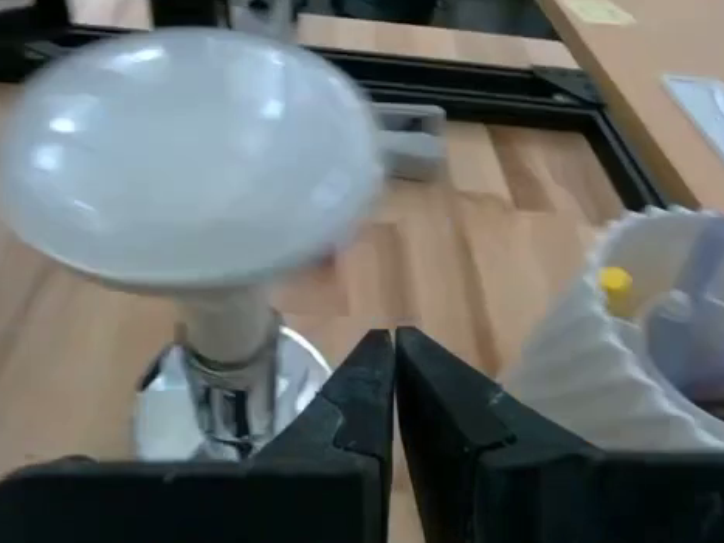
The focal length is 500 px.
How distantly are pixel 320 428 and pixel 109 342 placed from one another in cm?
23.8

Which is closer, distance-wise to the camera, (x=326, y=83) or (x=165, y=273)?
(x=165, y=273)

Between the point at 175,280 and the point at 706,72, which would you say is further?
the point at 706,72

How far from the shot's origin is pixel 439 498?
0.241 ft

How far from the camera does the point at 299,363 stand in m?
0.27

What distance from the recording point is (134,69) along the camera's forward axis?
0.408ft

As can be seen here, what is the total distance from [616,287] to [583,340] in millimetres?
21

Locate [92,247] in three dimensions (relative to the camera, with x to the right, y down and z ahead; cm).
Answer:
(-5.7, -0.5, 10.4)

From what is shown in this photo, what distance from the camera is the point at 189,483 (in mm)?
34

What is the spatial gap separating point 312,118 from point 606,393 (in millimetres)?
123

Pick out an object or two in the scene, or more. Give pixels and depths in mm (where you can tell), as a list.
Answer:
- shiny silver socket (216,393)
- bulb (194,157): 115 mm

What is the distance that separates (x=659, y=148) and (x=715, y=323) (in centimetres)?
33.7

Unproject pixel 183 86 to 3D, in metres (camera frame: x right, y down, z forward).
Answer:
(-0.045, -0.046, 0.124)

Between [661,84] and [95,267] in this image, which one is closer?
[95,267]

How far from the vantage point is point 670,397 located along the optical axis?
0.15 metres

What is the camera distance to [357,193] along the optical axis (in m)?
0.12

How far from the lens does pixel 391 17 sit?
1928 millimetres

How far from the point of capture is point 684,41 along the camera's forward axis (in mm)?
647
